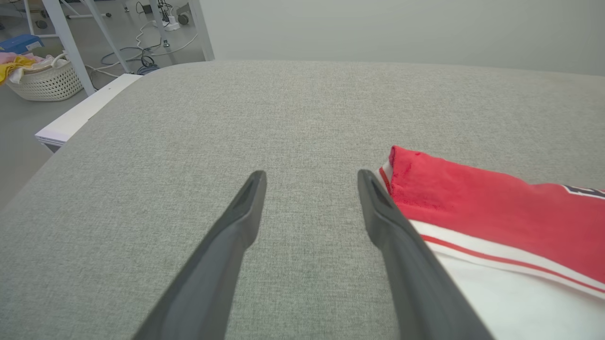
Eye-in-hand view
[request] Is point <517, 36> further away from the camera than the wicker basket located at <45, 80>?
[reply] no
